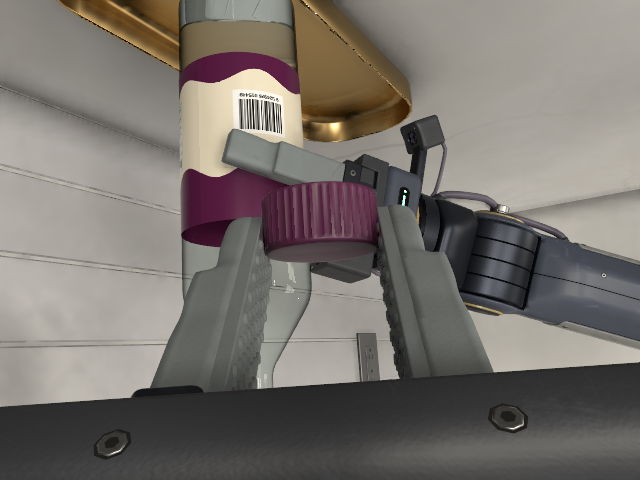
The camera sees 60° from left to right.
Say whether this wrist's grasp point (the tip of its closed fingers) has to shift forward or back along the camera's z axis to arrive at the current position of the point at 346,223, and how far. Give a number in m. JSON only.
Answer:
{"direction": "back", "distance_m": 0.021}

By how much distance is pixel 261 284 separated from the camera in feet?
0.476

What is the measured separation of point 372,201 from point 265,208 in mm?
30

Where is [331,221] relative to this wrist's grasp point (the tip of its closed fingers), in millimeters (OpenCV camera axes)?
(2, -5, -23)

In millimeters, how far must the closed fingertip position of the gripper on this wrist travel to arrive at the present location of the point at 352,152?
573

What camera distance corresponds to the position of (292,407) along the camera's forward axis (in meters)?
0.074

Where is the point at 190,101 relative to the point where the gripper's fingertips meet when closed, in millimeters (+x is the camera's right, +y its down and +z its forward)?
(-85, -90, 192)

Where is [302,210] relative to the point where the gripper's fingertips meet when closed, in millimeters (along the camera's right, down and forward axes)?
(-5, -8, -22)

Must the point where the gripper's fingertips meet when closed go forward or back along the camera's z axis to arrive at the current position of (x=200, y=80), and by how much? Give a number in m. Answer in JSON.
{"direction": "forward", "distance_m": 0.188}

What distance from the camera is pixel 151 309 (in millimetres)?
605

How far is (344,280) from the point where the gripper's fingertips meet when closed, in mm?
240

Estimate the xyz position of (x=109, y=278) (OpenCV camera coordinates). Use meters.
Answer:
(-0.216, 0.040, 0.564)

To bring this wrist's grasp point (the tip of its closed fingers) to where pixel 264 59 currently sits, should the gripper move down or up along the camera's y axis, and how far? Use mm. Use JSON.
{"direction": "up", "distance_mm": 117}

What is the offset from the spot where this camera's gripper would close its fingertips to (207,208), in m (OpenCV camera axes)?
(-0.069, -0.019, 0.169)

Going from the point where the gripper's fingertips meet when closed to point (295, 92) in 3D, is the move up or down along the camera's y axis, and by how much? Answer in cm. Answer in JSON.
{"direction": "up", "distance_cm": 10.1}

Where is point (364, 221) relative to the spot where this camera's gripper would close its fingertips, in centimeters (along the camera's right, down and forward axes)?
(1.1, -0.5, -1.8)

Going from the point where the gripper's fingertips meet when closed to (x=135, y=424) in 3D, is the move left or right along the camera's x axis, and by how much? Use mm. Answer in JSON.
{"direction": "left", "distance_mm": 25}

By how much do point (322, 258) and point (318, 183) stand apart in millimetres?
30

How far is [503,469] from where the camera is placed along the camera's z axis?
0.062 m

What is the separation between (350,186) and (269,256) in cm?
3.1
